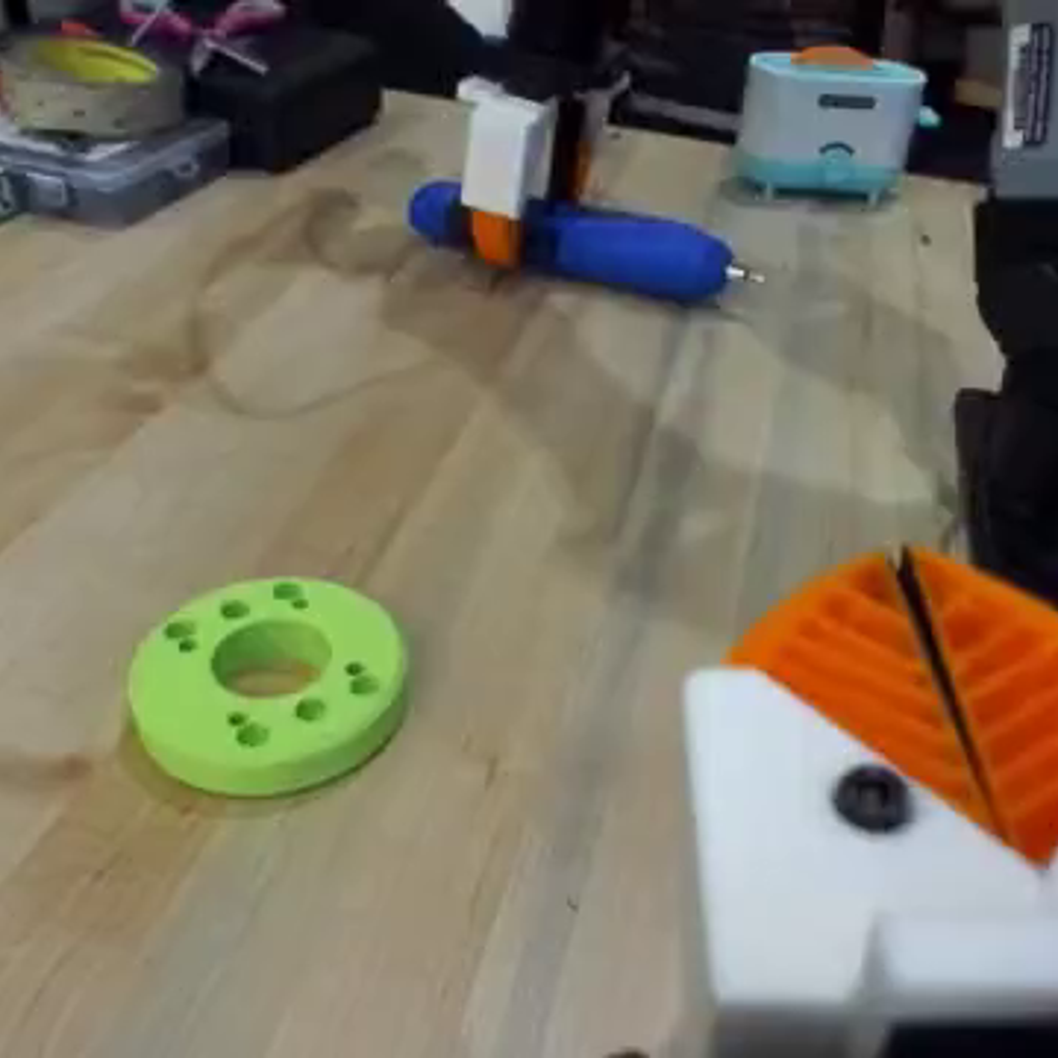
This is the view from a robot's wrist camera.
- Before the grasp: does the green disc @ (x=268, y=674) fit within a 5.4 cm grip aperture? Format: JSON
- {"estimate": false}
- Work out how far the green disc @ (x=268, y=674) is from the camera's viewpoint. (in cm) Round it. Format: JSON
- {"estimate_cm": 37}
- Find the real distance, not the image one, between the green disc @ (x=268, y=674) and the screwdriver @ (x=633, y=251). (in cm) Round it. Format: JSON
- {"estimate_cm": 36}
